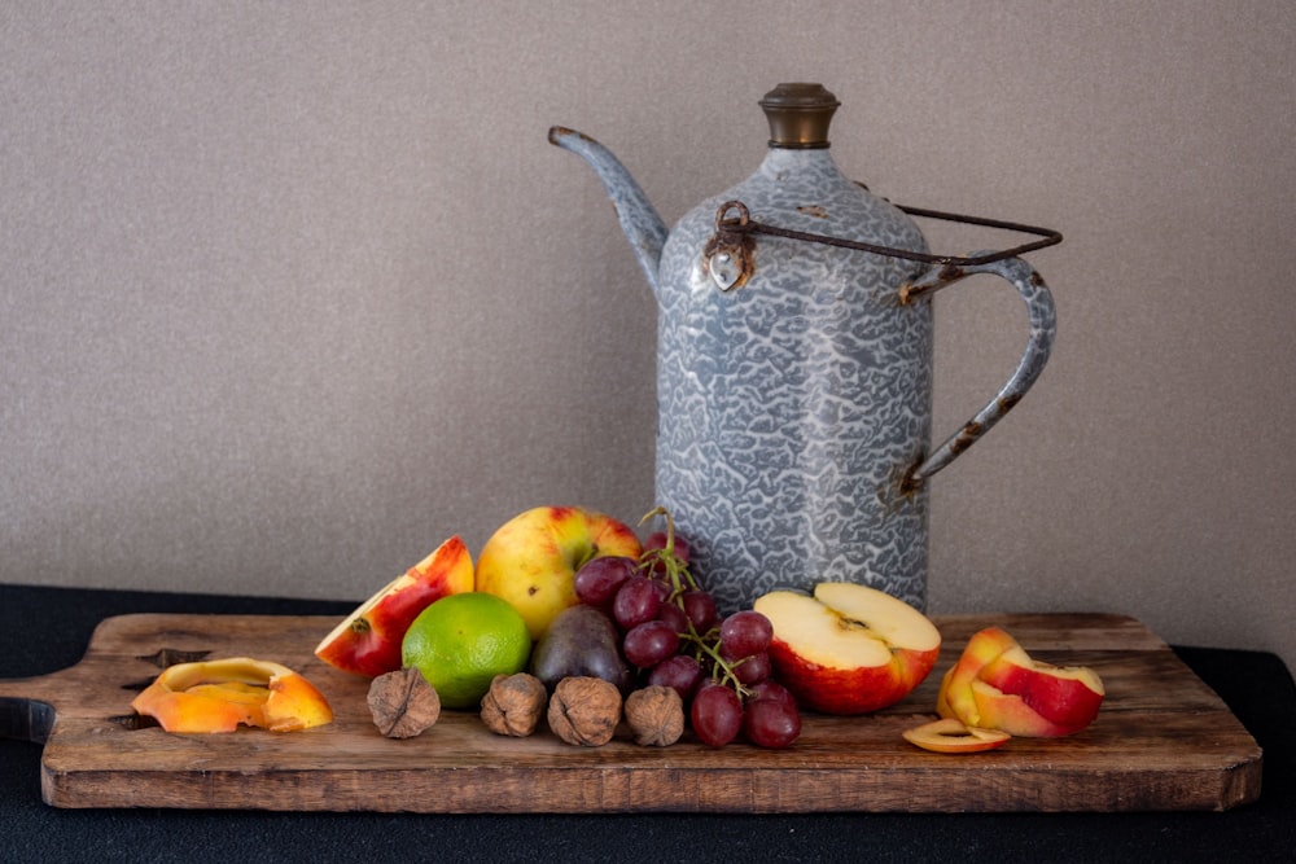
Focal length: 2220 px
what depth is the enamel kettle at
Answer: 100.7 centimeters
The spot at (1248, 424) and the curled fruit peel seen at (232, 698): which is further from the camera?
Answer: the spot at (1248, 424)
the depth at the green lime?
Answer: 96.4 centimeters
Depth to the red apple wedge seen at (848, 647), please.
Answer: 96.6 centimeters
